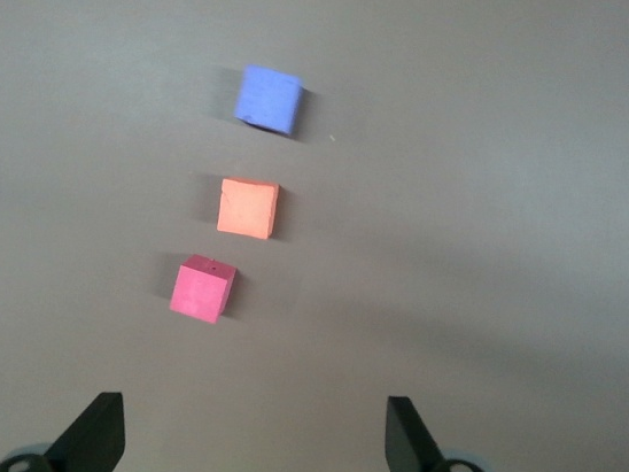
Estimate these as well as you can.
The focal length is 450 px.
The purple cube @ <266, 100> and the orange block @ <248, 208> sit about 12 cm from each other.
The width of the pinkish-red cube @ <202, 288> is 7 cm.
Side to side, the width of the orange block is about 7 cm.
